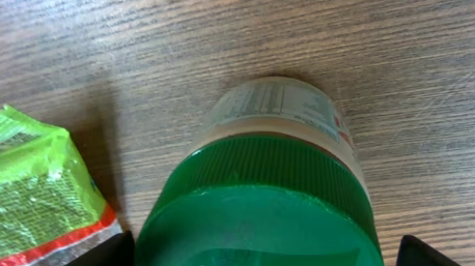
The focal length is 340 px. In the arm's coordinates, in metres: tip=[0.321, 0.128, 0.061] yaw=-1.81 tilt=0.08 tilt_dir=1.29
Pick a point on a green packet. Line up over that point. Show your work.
Green packet: pixel (25, 214)
Going straight down, the gripper lands at: (264, 250)
Error right in the picture ≈ -0.118 m
Error up in the picture ≈ -0.032 m, ignoring height (the point only appears above the landing spot because of the viewpoint)
Picture right, in the arm's axes = (cos(yaw), sin(yaw)) = (cos(-1.81), sin(-1.81)) = (-0.237, -0.972)
Picture up, in the arm's axes = (-sin(yaw), cos(yaw)) = (0.972, -0.237)
Move = error right × picture right + error up × picture up = -0.118 × (-0.237, -0.972) + (-0.032) × (0.972, -0.237) = (-0.003, 0.122) m
New position = tip + move = (0.321, 0.128) + (-0.003, 0.122) = (0.318, 0.250) m
Length of the move = √((-0.003)² + 0.122²) = 0.122 m
Lined up to begin with (within 0.02 m)? 0.122 ≥ 0.02, so no
